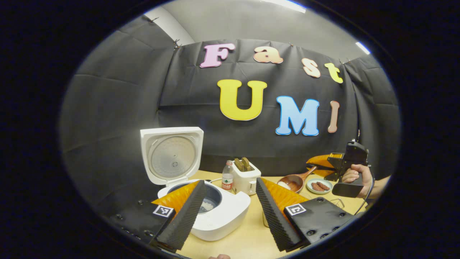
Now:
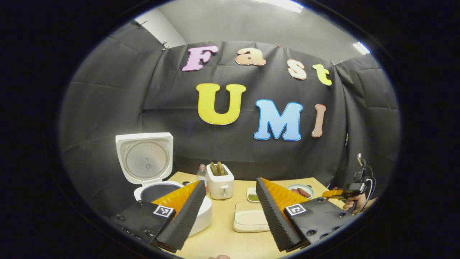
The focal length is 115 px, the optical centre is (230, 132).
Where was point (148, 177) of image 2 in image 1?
[173, 176]
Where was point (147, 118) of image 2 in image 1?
[164, 115]
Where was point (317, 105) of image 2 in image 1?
[331, 102]
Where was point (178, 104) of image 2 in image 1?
[198, 100]
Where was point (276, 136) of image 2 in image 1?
[297, 132]
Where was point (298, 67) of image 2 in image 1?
[312, 66]
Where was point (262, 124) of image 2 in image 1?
[283, 119]
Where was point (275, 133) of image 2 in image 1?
[295, 129]
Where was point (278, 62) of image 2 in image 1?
[293, 60]
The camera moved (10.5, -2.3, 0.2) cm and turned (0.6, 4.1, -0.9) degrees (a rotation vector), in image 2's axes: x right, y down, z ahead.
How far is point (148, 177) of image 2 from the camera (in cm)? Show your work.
Match in image 1: (173, 176)
Lens distortion: too large to triangulate
Estimated depth ≈ 39.6 cm
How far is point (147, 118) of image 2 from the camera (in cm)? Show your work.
Match in image 1: (164, 115)
Lens distortion: too large to triangulate
Estimated depth ≈ 77.6 cm
